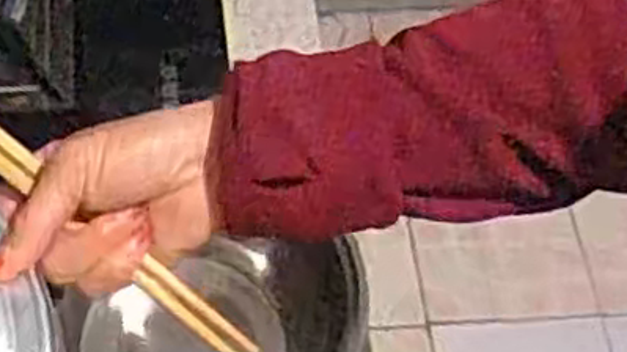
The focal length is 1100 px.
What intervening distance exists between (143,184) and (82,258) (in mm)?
42

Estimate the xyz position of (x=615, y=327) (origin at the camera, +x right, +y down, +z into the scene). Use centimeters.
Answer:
(44.6, 22.4, 169.1)

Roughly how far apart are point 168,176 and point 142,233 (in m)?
0.031

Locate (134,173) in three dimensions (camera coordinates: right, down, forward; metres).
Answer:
(-0.073, -0.001, 0.445)

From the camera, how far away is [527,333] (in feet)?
5.562

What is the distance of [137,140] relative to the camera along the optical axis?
449 millimetres

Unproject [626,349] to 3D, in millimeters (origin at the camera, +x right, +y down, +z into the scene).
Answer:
(461, 256, 1688)

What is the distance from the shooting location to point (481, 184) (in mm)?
457

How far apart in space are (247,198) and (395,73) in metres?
0.079

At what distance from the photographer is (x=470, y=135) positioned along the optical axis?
44.4 cm

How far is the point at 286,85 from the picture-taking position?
0.455 metres

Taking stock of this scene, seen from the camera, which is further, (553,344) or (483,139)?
(553,344)

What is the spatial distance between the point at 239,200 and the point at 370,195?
0.173ft

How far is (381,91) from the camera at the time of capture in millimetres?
445

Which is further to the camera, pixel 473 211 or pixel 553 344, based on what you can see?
pixel 553 344

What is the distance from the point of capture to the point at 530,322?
1692 mm

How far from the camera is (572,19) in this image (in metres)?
0.443

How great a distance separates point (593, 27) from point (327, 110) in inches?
4.26

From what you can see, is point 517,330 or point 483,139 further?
point 517,330

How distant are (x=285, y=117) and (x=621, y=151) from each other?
0.134 meters

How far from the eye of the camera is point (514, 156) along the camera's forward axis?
1.474ft
